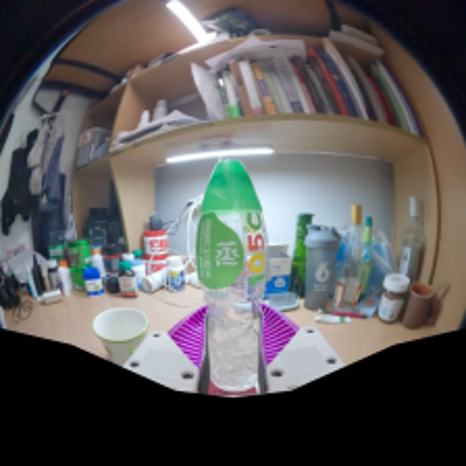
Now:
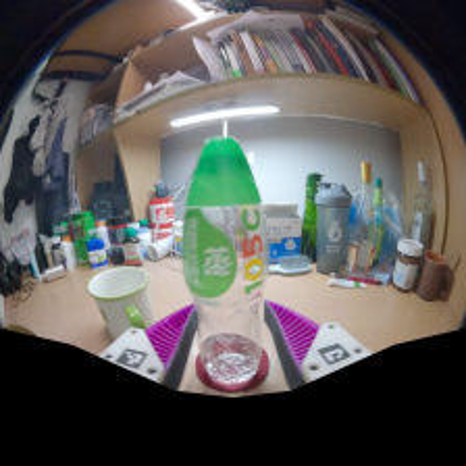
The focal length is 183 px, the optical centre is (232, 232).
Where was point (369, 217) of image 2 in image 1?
[357, 255]
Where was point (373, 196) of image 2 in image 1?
[362, 234]
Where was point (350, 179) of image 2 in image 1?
[340, 215]
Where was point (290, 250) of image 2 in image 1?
[279, 288]
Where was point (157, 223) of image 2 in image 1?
[151, 255]
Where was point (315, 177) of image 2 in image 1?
[306, 218]
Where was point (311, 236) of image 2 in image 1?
[300, 272]
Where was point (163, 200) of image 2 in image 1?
[157, 233]
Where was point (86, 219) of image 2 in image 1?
[82, 248]
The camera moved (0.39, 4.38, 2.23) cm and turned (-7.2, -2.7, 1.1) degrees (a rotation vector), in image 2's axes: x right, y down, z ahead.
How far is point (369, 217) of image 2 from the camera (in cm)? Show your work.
In image 1: (357, 255)
Lens distortion: too large to triangulate
Depth ~ 33.4 cm
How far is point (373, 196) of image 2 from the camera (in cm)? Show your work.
In image 1: (362, 234)
Lens distortion: too large to triangulate
Depth ~ 33.5 cm
